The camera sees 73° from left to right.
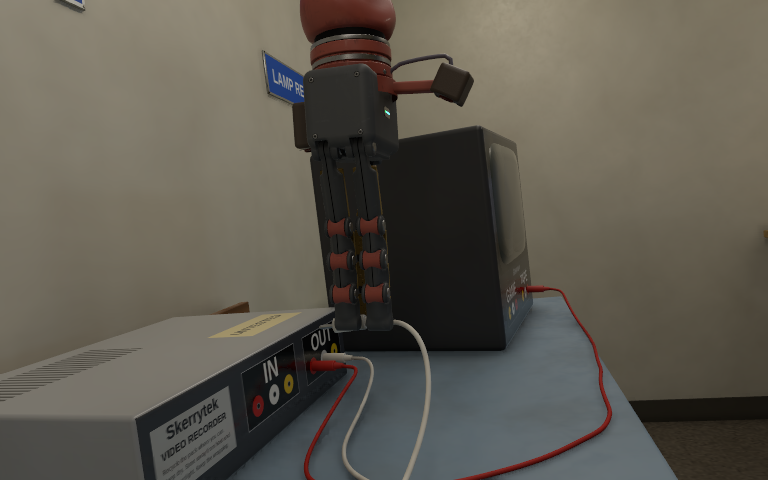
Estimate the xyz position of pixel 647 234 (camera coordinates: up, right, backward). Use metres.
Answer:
(0.024, 1.134, -2.253)

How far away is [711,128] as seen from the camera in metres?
2.169

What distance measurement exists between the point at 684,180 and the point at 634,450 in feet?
6.992

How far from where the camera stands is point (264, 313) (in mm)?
710

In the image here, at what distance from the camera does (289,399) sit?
548mm

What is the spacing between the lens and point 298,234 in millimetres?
1633

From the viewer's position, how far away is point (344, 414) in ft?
1.831

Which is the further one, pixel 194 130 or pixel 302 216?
pixel 302 216

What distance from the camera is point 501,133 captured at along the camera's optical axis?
2.350 m

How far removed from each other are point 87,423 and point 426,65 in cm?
227.0

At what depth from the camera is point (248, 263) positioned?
1296 mm

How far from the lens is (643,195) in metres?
2.245

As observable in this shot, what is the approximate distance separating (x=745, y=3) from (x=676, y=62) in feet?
1.077

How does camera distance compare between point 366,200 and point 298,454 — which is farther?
point 298,454

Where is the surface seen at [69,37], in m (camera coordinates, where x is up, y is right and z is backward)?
(0.314, -0.487, -0.811)

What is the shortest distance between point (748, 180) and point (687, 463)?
3.796ft

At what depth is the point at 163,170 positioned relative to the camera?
100.5 cm

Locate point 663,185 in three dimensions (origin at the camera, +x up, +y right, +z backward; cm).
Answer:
(23.2, 118.8, -222.5)

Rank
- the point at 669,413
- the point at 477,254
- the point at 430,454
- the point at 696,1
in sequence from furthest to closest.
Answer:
the point at 669,413 → the point at 696,1 → the point at 477,254 → the point at 430,454

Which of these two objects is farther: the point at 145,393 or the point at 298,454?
the point at 298,454

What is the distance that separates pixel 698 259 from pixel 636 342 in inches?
17.22

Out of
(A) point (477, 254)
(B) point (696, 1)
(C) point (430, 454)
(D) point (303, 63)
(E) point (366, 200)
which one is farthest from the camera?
(B) point (696, 1)

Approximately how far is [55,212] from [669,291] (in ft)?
7.487
